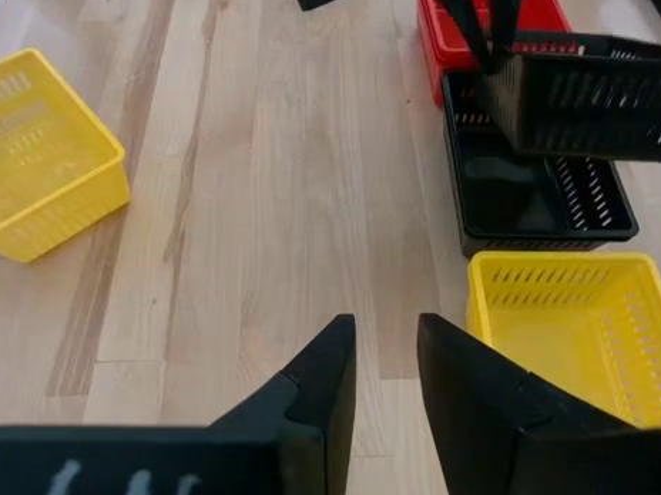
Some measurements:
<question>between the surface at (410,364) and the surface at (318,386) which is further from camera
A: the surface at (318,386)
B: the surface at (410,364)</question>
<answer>B</answer>
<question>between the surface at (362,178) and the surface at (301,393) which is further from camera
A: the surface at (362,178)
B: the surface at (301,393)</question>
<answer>A</answer>
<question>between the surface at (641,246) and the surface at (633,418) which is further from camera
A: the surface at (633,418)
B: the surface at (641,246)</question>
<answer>B</answer>
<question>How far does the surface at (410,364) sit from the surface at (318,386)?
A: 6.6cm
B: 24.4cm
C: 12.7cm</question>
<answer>B</answer>
